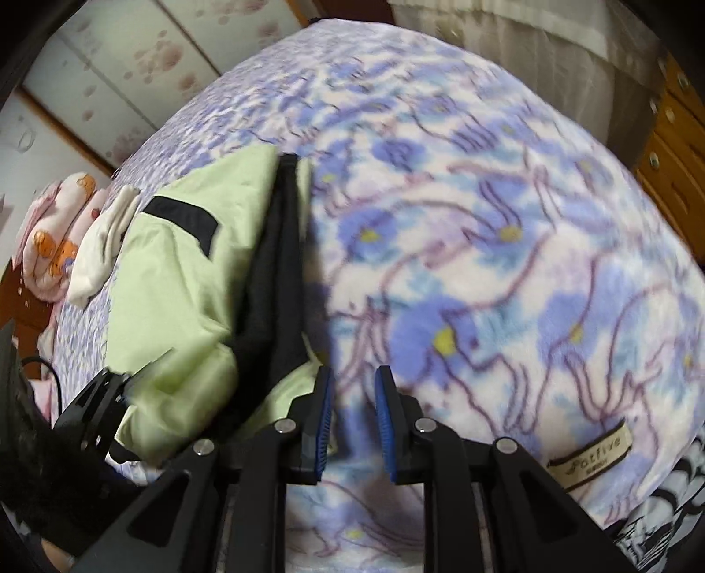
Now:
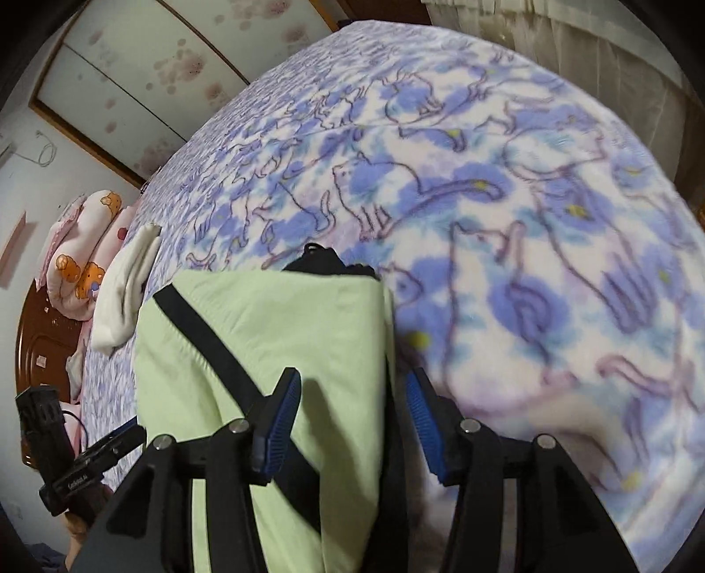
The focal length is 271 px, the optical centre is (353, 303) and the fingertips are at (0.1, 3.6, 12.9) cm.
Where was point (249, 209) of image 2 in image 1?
[223, 150]
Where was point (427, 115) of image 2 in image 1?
[354, 79]
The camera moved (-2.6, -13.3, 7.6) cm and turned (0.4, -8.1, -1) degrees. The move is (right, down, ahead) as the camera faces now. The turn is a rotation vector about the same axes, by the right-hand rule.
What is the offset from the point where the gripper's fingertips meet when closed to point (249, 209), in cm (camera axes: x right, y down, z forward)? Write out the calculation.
Match in image 1: (223, 150)
Lens distortion: too large to triangulate
Depth ≈ 30.5 cm
Right of the camera ≈ -12.9 cm
Down from the camera ≈ -11.7 cm
Offset = (right, down, depth) - fingertips = (-12.9, -11.7, 30.5) - (0.1, 3.6, 12.9) = (-13.0, -15.3, 17.6) cm
Between the fingers? no
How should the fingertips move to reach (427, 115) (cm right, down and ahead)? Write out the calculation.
Match in image 1: (354, 79)
Lens distortion: too large to triangulate
Depth ≈ 21.3 cm
Right of the camera ≈ 7.3 cm
Down from the camera ≈ -18.6 cm
Offset = (right, down, depth) - fingertips = (7.3, -18.6, 21.3) - (0.1, 3.6, 12.9) = (7.2, -22.2, 8.4) cm
Between the fingers? no
